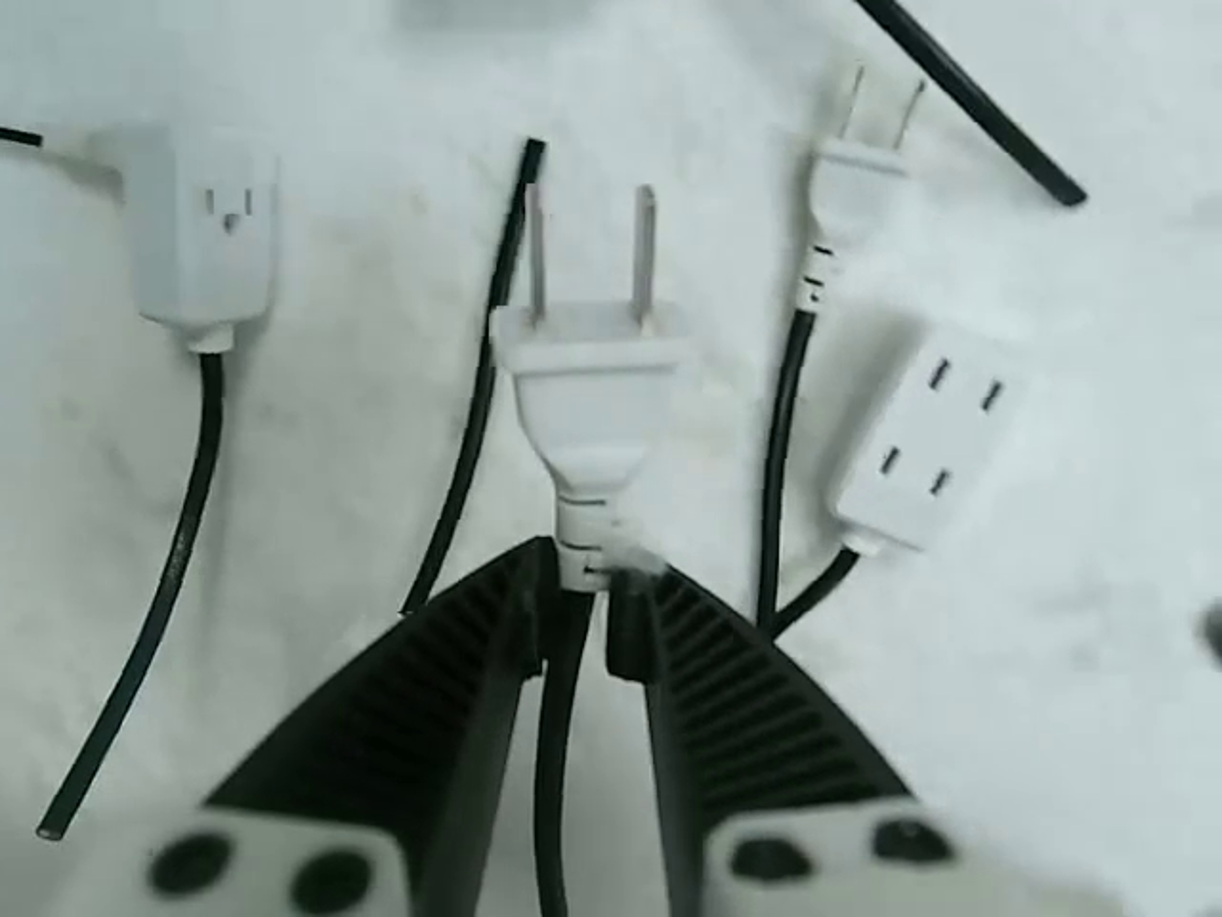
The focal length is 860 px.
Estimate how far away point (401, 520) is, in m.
0.244
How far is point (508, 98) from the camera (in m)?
0.204
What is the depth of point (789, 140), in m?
0.193
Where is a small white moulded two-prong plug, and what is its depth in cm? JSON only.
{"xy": [860, 180], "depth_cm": 18.9}
